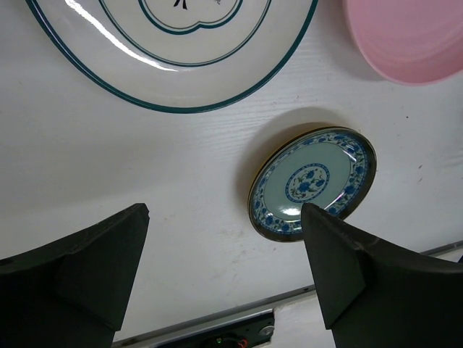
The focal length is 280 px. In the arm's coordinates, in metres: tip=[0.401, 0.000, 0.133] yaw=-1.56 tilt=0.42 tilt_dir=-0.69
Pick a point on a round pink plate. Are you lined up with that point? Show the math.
Round pink plate: pixel (410, 39)
Spot straight below the gripper: (189, 126)
Error right in the image ~ 0.208 m
Error up in the image ~ 0.062 m
Image right, in the arm's axes = (cos(yaw), sin(yaw)) = (cos(-1.56), sin(-1.56)) = (0.011, -1.000)
Image up, in the arm's axes = (-sin(yaw), cos(yaw)) = (1.000, 0.011)
Move = error right * image right + error up * image up = 0.208 * (0.011, -1.000) + 0.062 * (1.000, 0.011) = (0.064, -0.207) m
Target = tip + move = (0.401, 0.000) + (0.064, -0.207) = (0.465, -0.207) m
Distance to move = sqrt(0.064**2 + (-0.207)**2) = 0.217 m
Lined up (within 0.02 m)? 0.217 >= 0.02, so no
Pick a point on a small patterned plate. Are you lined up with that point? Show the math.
Small patterned plate: pixel (325, 168)
Spot straight below the gripper: (189, 126)
Error right in the image ~ 0.143 m
Error up in the image ~ -0.064 m
Image right, in the arm's axes = (cos(yaw), sin(yaw)) = (cos(-1.56), sin(-1.56)) = (0.011, -1.000)
Image up, in the arm's axes = (-sin(yaw), cos(yaw)) = (1.000, 0.011)
Move = error right * image right + error up * image up = 0.143 * (0.011, -1.000) + (-0.064) * (1.000, 0.011) = (-0.062, -0.144) m
Target = tip + move = (0.401, 0.000) + (-0.062, -0.144) = (0.339, -0.144) m
Distance to move = sqrt((-0.062)**2 + (-0.144)**2) = 0.157 m
Lined up (within 0.02 m)? 0.157 >= 0.02, so no
